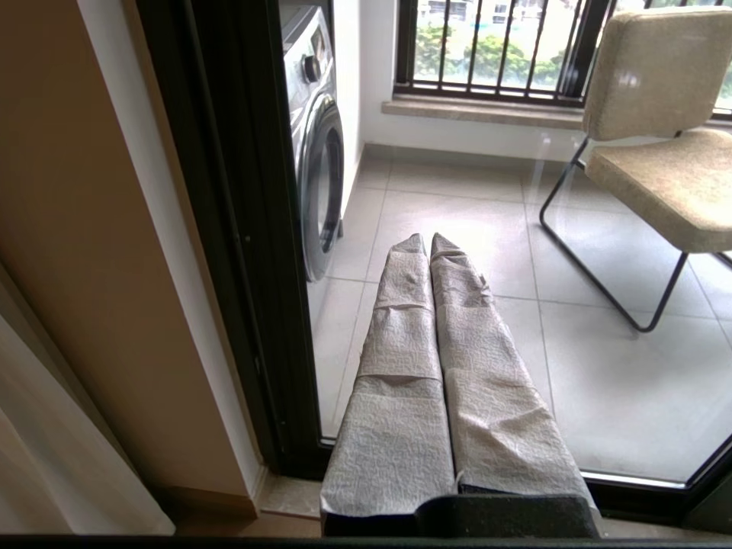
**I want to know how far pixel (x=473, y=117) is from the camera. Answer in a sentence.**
From the lens, pixel (x=473, y=117) is about 83.4 inches away.

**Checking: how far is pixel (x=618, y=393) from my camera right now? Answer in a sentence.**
The camera depth at pixel (x=618, y=393) is 54.9 inches.

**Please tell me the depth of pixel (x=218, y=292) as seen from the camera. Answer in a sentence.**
The camera is separated from pixel (x=218, y=292) by 29.8 inches.

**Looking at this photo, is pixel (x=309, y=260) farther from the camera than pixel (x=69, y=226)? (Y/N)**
Y

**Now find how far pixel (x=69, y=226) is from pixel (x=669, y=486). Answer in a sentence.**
A string stretched from pixel (x=669, y=486) to pixel (x=69, y=226) would measure 49.8 inches.

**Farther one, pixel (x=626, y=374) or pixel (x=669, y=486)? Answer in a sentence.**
Of pixel (x=626, y=374) and pixel (x=669, y=486), the one with the larger depth is pixel (x=626, y=374).

